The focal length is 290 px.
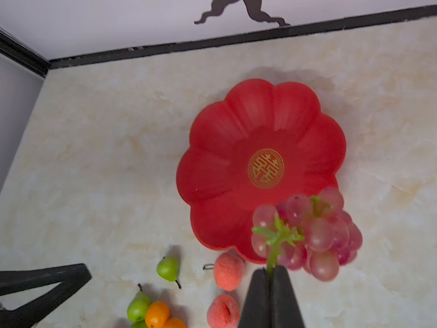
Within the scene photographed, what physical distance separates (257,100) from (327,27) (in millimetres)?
201

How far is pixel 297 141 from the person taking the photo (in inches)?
17.44

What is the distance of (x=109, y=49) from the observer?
2.373 ft

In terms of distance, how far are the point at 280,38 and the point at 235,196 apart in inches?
11.11

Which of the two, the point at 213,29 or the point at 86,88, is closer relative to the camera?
the point at 213,29

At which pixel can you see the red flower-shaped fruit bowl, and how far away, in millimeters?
[226, 140], 491 millimeters

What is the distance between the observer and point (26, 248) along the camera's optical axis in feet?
2.073

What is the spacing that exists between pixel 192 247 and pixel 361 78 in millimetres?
368

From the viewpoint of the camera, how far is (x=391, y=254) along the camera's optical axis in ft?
1.169

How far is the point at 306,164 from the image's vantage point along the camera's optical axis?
42.8 centimetres

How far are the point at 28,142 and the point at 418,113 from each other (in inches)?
30.76

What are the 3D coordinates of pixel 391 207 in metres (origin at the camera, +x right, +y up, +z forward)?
(0.235, -0.056, 0.367)

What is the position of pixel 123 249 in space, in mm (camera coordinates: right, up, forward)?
(-149, -126, 540)

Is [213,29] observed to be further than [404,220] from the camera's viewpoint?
Yes

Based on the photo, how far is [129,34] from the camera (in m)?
0.661

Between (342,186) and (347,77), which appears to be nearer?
(342,186)

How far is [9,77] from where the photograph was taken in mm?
764

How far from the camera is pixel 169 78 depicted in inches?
23.65
